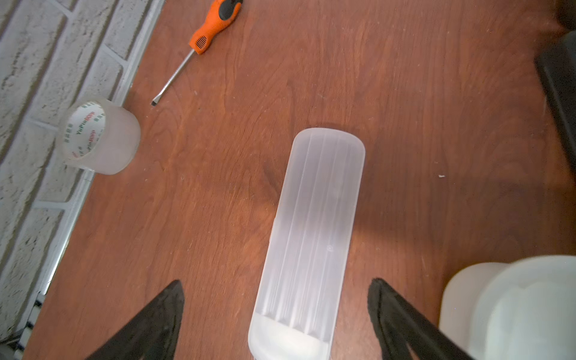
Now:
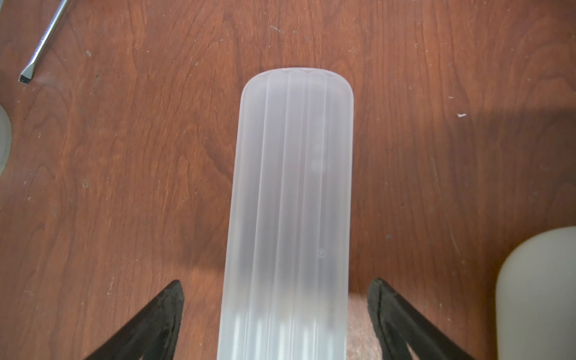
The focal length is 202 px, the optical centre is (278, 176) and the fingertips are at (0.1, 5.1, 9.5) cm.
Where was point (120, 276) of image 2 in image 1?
[197, 240]
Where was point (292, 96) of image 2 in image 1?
[326, 146]
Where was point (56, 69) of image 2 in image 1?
[173, 99]
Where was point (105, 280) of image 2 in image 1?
[187, 241]
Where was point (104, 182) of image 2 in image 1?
[194, 178]
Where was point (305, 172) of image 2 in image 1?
[327, 196]
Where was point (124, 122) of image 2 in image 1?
[213, 141]
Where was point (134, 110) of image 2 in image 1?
[220, 134]
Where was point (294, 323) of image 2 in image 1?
[306, 290]
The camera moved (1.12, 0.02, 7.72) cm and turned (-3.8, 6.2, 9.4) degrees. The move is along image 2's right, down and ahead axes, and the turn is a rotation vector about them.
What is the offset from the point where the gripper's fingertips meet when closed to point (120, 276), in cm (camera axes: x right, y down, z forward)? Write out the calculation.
Match in image 1: (197, 240)
Lens distortion: small
With the camera's turn undone = (197, 240) rotated by (3.8, -6.2, -9.4) degrees = (184, 243)
Shift in x = 184 - 120 = 64 px
Pixels from centre = 184 - 278 = -94 px
Depth = (focal length * move right - pixels from centre * move ahead) / shift = (202 * 1.12 - (-94) * 7.72) / 64 = (226.24 - (-725.68)) / 64 = 951.92 / 64 = 14.9 cm
Right of the camera ≈ -11.6 cm
Down from the camera ≈ 6.9 cm
From the fingertips = (right, down, depth) - fingertips = (-11.6, 6.9, 14.9) - (0.1, 5.1, 9.5) = (-11.7, 1.8, 5.4) cm
Between the fingers? no
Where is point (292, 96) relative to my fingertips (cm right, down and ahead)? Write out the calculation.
Match in image 1: (326, 146)
Lens distortion: small, but non-square pixels can throw off triangulation
Depth ≈ 15.3 cm
Right of the camera ≈ 1.1 cm
Down from the camera ≈ -5.7 cm
From the fingertips = (right, down, depth) - fingertips = (1.1, -5.7, 15.3) - (0.1, 5.1, 9.5) = (1.0, -10.8, 5.8) cm
Between the fingers? no
